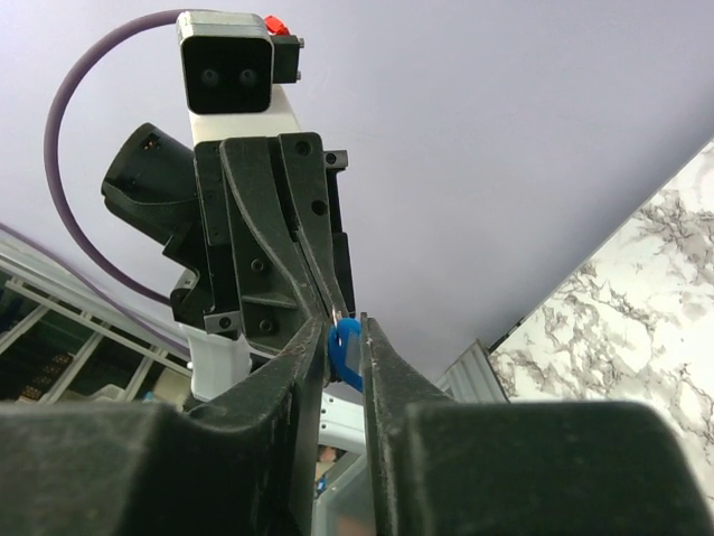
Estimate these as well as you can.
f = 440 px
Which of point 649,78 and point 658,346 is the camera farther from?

point 649,78

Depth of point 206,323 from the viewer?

221 mm

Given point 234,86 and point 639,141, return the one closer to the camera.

point 234,86

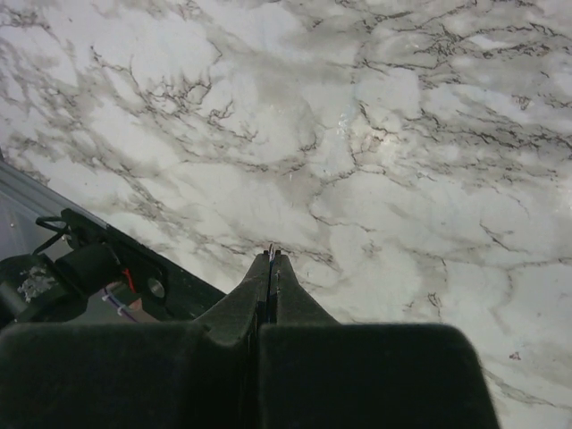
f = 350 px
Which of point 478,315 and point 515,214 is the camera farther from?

point 478,315

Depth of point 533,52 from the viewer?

181 mm

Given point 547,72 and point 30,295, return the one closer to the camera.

point 547,72

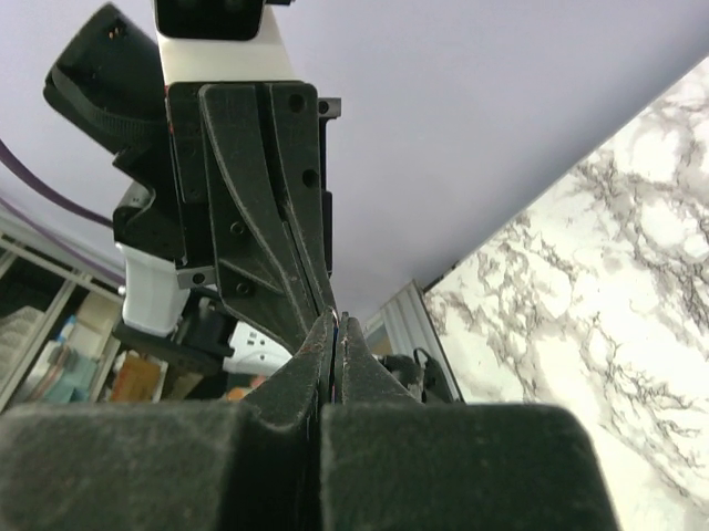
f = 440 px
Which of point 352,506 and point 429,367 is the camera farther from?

point 429,367

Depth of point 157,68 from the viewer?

235 mm

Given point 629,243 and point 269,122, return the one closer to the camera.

point 269,122

